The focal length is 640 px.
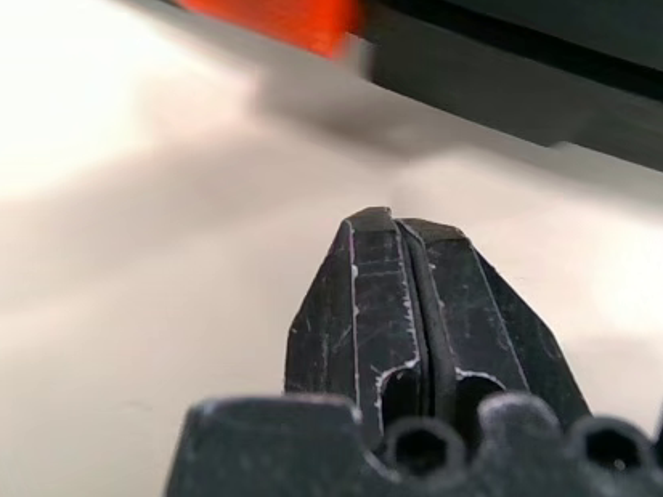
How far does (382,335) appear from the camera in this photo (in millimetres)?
66

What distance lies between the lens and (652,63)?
0.268ft

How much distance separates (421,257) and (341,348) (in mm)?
18

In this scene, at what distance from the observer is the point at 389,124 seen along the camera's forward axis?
0.122 m

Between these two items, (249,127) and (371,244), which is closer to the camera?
(371,244)

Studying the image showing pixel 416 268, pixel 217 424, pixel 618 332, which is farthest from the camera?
pixel 618 332

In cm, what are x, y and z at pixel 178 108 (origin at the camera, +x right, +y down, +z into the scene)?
(-3.0, -2.7, 12.3)

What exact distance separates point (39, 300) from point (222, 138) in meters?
0.043

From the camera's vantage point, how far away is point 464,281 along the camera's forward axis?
0.073m

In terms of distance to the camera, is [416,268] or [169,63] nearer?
[416,268]

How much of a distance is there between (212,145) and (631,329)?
0.271 ft

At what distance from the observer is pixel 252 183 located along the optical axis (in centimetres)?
11.8

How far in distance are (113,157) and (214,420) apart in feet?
0.259

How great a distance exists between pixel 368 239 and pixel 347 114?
0.050m

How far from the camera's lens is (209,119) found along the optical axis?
123 mm

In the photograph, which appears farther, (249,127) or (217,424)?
(249,127)

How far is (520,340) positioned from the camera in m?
0.067

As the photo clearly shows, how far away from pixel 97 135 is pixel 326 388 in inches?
3.16

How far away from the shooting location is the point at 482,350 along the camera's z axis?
0.212 feet

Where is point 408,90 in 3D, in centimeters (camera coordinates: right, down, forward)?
(1.4, -2.9, 11.4)

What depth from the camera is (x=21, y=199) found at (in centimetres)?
11.5

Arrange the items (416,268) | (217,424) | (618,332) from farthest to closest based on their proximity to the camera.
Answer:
(618,332) → (416,268) → (217,424)

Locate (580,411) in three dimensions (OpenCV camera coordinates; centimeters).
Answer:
(2.4, 1.5, 6.0)
